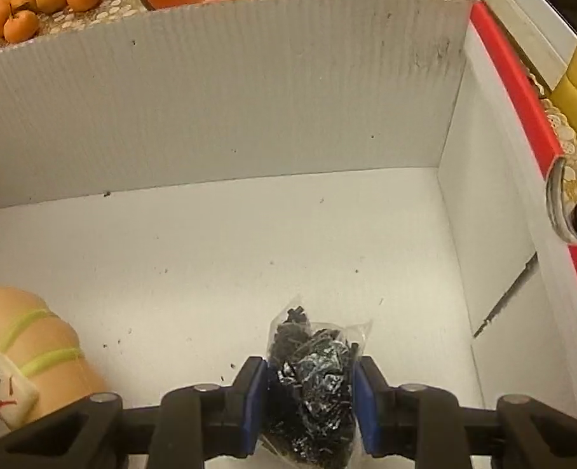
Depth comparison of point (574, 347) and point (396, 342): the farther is point (396, 342).
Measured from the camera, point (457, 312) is 211 millimetres away.
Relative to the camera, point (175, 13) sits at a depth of 173 millimetres.
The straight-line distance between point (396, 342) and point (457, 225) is 65 millimetres.
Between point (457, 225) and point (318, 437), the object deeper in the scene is point (457, 225).
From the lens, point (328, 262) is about 230 millimetres away.
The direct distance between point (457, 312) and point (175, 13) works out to 181 millimetres.
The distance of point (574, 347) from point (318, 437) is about 77 millimetres.
